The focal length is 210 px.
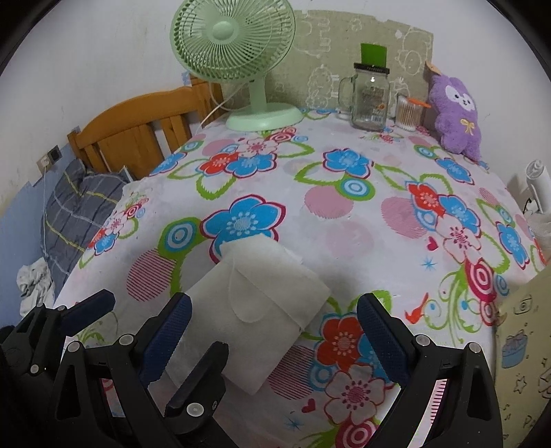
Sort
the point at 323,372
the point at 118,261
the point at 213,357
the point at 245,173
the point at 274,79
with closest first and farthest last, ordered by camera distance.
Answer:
the point at 213,357
the point at 323,372
the point at 118,261
the point at 245,173
the point at 274,79

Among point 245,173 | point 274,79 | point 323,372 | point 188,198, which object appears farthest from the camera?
point 274,79

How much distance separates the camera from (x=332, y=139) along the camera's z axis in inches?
13.14

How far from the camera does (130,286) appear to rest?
17.0cm

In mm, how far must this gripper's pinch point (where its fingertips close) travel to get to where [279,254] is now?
29

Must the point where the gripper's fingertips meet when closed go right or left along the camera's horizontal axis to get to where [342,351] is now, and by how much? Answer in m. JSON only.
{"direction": "right", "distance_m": 0.045}

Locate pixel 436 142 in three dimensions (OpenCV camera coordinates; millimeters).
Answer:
(373, -215, 343)

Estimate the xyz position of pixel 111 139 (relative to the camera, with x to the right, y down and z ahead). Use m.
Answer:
(-0.692, -0.414, 0.635)

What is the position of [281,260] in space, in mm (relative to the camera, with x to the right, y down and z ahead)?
(5, 16, 144)

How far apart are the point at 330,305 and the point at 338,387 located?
0.062 meters

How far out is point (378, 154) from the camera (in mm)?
294

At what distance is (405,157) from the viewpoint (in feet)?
0.944

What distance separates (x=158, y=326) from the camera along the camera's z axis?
0.258 ft

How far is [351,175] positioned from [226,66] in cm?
27.2

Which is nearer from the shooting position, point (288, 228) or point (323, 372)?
point (323, 372)

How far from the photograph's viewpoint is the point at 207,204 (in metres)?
0.240

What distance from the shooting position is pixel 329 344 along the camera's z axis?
0.129 meters

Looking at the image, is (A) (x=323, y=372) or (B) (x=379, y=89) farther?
(B) (x=379, y=89)

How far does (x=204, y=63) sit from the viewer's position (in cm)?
25.9

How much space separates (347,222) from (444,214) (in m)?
0.135

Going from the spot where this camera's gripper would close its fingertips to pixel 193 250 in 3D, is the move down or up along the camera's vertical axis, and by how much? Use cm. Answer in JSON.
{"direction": "up", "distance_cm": 2.3}

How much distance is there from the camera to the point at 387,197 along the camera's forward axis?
0.729 ft

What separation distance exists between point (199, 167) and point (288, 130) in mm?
187

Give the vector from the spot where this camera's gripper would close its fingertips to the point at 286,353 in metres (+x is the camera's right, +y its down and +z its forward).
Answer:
(0.008, 0.042, -0.002)

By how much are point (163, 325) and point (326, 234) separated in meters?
0.156

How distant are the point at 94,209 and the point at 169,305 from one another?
79.1cm

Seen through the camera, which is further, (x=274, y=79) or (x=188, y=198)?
(x=274, y=79)
